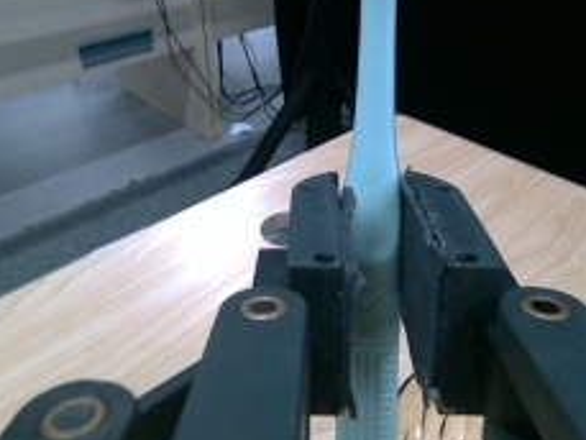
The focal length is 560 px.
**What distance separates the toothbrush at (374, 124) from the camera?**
0.10m.

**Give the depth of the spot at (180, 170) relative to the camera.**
1.71m.

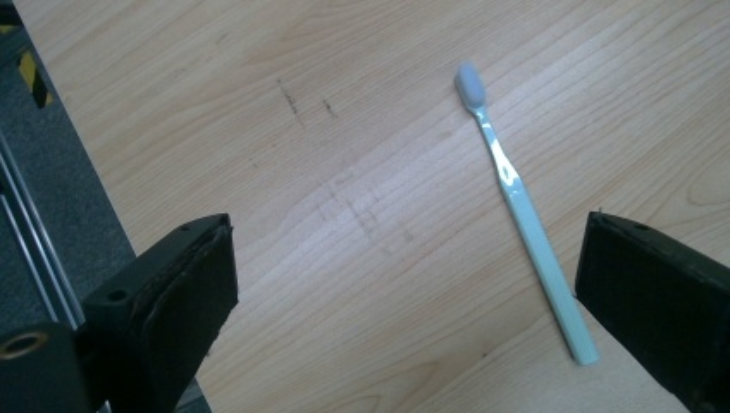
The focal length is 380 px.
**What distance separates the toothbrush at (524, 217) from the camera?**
0.22m.

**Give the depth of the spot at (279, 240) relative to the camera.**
0.24m.

